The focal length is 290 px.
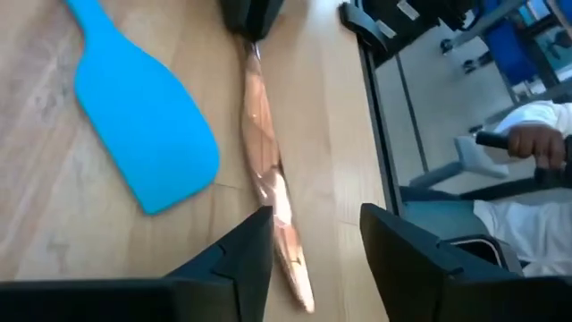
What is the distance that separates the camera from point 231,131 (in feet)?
0.433

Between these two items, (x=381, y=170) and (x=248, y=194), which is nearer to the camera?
(x=248, y=194)

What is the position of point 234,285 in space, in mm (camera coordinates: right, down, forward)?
(-11, 25, 58)

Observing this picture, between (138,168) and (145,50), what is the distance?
0.055 metres

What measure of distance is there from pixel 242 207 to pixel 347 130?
9.6 cm

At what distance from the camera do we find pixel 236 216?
0.117m

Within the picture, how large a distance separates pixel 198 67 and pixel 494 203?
2.838 ft

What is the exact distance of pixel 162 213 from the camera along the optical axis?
0.332 feet

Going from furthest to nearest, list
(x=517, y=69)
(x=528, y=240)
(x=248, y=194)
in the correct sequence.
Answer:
1. (x=517, y=69)
2. (x=528, y=240)
3. (x=248, y=194)

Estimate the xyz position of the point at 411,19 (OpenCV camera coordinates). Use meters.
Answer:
(0.197, -0.232, 0.459)

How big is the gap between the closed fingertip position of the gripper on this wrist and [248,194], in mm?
32

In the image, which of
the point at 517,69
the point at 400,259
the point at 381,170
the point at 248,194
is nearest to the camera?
the point at 400,259

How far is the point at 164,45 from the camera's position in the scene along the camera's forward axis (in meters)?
0.129

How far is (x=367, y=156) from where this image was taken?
0.623ft

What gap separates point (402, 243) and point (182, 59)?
0.118 metres

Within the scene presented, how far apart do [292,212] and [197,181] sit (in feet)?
0.151

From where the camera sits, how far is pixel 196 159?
113 mm

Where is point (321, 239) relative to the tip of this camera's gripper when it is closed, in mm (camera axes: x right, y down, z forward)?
(6, 17, 30)

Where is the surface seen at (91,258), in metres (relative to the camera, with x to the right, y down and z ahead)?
(-0.058, 0.028, 0.084)

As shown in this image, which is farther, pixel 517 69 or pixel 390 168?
pixel 517 69

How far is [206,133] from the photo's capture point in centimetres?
11.9

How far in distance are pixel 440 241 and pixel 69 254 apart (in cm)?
10.2

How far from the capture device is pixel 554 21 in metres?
2.724

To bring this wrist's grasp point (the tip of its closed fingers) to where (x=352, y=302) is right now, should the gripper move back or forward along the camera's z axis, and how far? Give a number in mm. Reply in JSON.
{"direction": "forward", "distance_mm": 27}

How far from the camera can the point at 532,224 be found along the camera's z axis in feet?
2.177

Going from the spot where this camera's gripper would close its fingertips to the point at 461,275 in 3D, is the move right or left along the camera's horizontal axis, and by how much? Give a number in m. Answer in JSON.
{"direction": "right", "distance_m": 0.024}

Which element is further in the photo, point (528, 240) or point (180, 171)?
point (528, 240)
